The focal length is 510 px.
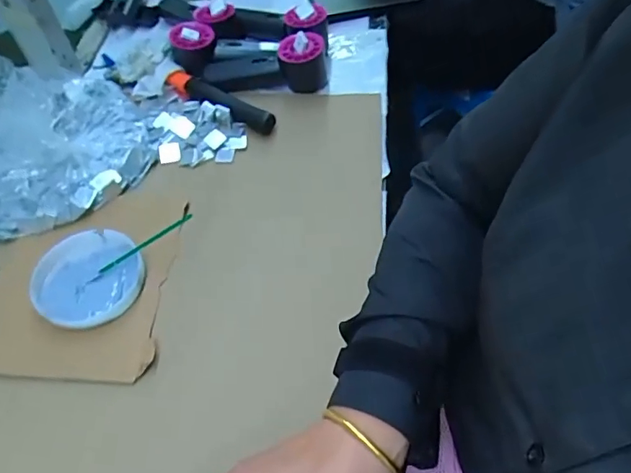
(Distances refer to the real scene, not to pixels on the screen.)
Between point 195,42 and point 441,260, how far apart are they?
0.45 metres

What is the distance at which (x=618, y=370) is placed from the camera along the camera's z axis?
21.4 cm

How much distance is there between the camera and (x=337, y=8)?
2.682 feet

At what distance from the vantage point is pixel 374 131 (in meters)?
0.64

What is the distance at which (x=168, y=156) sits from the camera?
0.58 meters

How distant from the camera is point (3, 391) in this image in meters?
0.42

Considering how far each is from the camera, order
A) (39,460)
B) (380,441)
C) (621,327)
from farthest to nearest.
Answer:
1. (39,460)
2. (380,441)
3. (621,327)

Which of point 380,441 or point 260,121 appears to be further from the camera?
point 260,121

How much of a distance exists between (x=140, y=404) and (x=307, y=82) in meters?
0.41

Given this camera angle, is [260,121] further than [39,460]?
Yes

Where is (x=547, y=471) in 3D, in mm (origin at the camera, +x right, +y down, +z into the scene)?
(111, 113, 242)

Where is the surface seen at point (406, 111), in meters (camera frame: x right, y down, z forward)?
(0.237, -0.327, 1.320)

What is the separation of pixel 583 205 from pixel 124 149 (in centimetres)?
48.3

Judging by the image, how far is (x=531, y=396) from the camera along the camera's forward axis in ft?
0.83

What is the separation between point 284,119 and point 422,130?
923 millimetres

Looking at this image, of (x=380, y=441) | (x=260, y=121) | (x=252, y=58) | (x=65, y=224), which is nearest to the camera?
(x=380, y=441)

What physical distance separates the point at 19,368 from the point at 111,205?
0.614 feet

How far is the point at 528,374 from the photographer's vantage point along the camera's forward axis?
0.828 ft

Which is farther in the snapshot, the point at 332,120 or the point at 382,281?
the point at 332,120

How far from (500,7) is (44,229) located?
32.92 inches

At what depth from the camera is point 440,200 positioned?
0.37m

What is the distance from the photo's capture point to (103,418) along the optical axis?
41.8cm

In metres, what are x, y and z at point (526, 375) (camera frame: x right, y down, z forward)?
(0.106, 0.070, 0.255)
